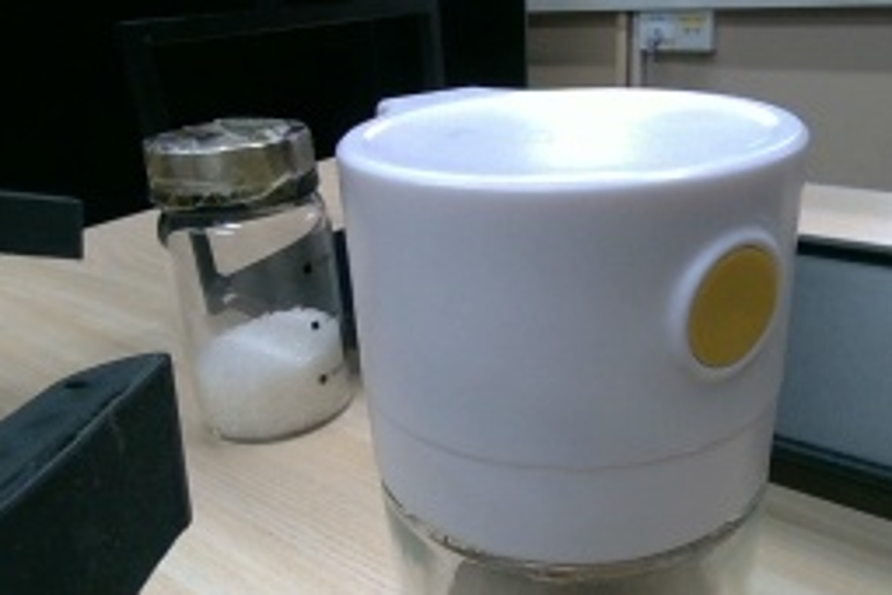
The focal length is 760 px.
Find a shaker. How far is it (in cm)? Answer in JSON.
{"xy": [575, 414], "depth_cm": 9.0}
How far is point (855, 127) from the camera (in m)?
1.520
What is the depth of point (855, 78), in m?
1.484
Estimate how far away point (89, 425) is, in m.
0.073
